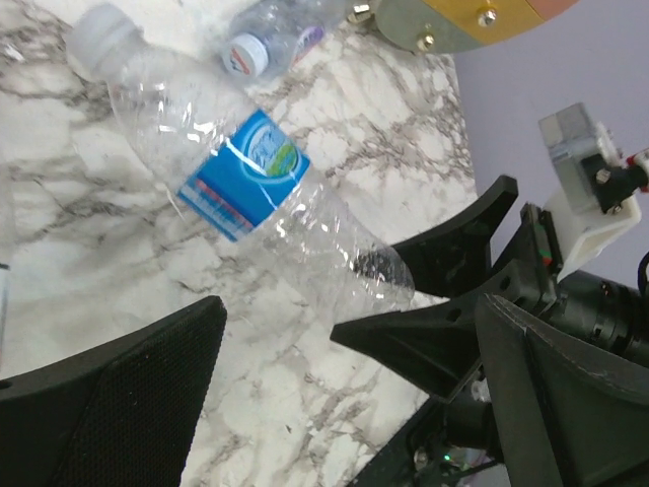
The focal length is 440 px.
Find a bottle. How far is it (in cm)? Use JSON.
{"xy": [209, 144], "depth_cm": 20.5}
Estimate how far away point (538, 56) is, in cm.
71.7
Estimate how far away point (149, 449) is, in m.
0.098
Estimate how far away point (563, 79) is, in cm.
70.5
